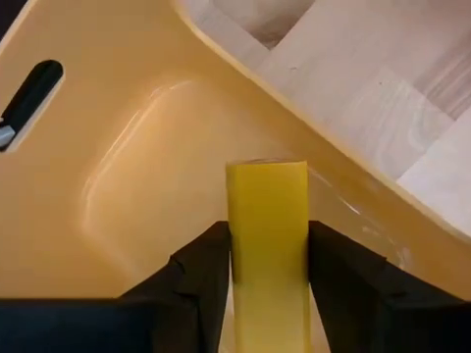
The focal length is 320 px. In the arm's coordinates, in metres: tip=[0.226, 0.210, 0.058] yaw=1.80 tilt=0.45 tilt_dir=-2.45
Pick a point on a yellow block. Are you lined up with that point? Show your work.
Yellow block: pixel (266, 226)
Where the gripper would land: (271, 232)
Error right in the picture ~ 0.001 m
Error up in the picture ~ 0.004 m
Picture right, in the arm's axes = (cos(yaw), sin(yaw)) = (cos(1.80), sin(1.80)) = (-0.227, 0.974)
Picture up, in the arm's axes = (-sin(yaw), cos(yaw)) = (-0.974, -0.227)
Move = error right * picture right + error up * picture up = 0.001 * (-0.227, 0.974) + 0.004 * (-0.974, -0.227) = (-0.004, 0.000) m
New position = tip + move = (0.226, 0.210) + (-0.004, 0.000) = (0.222, 0.210) m
Length of the move = sqrt((-0.004)**2 + 0.000**2) = 0.004 m
Lined up (within 0.02 m)? 0.004 < 0.02, so yes
